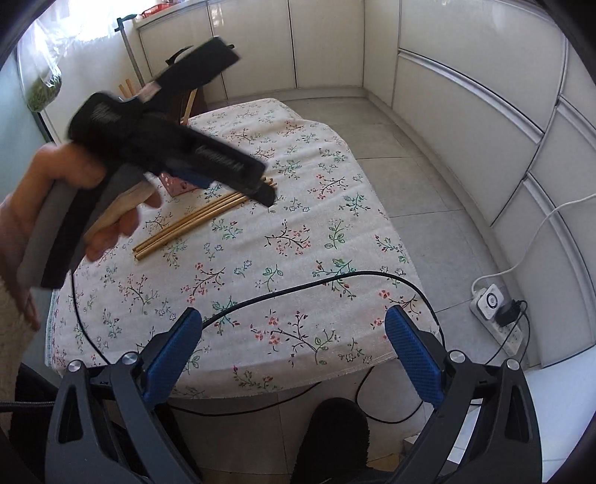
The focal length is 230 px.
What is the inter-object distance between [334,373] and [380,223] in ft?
0.62

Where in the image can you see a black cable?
[320, 282]

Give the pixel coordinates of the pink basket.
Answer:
(178, 185)

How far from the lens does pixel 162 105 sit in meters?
0.10

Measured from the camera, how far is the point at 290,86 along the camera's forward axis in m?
1.10

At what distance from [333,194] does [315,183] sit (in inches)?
1.43

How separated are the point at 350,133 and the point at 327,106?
13.75 inches

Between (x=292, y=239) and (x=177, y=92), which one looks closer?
(x=177, y=92)

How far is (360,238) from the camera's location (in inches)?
10.74

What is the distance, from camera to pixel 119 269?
0.908ft

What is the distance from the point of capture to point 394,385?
388 mm

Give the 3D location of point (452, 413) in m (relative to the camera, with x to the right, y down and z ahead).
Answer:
(0.044, 0.047, 0.039)

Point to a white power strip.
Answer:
(513,343)

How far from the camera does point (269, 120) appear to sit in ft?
1.49

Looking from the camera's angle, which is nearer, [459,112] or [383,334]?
[383,334]

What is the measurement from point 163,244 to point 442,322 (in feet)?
1.94

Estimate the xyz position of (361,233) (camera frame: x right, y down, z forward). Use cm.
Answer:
(8.4, -1.6, 27.6)

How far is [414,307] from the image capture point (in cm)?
21.6

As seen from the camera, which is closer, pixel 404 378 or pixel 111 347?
pixel 111 347

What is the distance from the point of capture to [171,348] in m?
0.08
